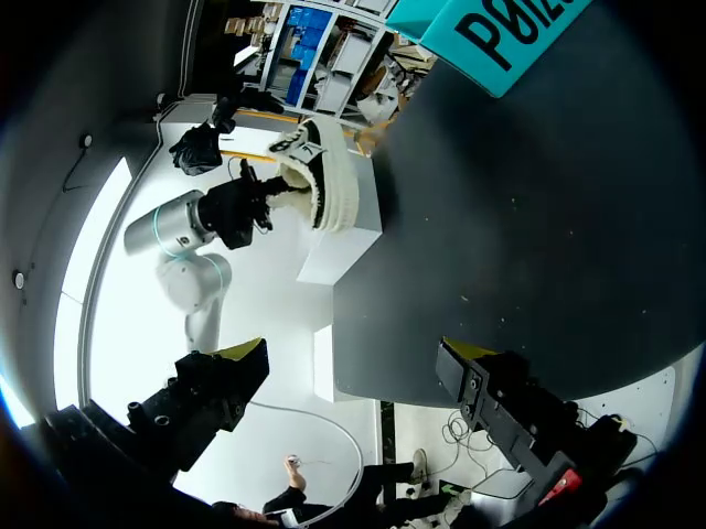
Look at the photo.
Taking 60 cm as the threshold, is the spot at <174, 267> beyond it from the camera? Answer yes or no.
No
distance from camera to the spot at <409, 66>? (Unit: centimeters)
118.3 cm
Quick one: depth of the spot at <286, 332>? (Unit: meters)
1.537 m
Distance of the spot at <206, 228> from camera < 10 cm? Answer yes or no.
No
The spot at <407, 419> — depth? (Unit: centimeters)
137.7 cm
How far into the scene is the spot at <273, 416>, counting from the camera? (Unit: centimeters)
126.8 cm
